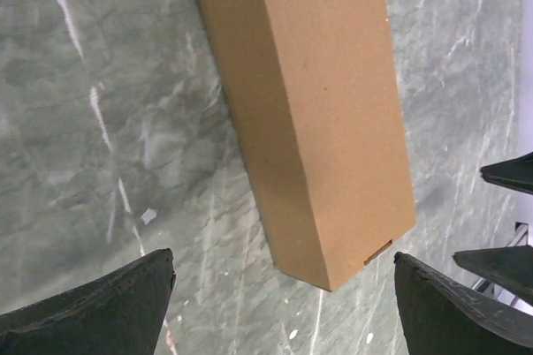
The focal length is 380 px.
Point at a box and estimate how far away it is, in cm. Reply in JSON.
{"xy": [305, 59], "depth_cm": 18.0}
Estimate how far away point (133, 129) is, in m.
0.179
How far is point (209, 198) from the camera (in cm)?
21.4
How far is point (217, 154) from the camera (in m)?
0.214
